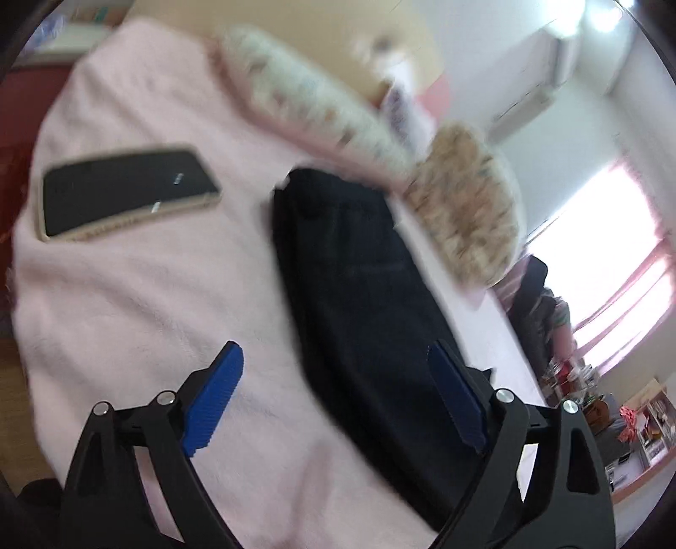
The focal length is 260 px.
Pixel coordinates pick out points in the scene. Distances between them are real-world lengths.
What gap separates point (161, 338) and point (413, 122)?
1110 mm

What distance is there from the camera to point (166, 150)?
0.166 m

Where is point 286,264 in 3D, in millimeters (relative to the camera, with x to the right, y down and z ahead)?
(-39, -9, 197)

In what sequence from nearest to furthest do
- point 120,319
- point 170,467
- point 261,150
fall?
point 170,467 → point 120,319 → point 261,150

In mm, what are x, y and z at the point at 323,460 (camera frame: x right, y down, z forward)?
(-8, 110, 126)

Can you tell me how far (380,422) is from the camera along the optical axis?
0.137 m

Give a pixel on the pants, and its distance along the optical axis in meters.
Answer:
(363, 304), 0.206 meters

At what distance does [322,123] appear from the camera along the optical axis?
35.1cm

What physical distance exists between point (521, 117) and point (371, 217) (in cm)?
279.1

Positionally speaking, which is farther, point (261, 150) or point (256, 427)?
point (261, 150)

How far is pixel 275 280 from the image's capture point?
19.2cm

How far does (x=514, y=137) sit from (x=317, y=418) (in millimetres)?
2841

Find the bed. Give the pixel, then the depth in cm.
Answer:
(140,296), 10.4 cm

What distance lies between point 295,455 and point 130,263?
139 millimetres

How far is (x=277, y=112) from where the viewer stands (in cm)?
28.7

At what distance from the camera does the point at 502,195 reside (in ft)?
1.978

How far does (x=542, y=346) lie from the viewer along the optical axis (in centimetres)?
131.7

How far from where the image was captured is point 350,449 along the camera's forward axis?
0.469 feet

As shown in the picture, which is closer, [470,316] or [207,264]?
[207,264]
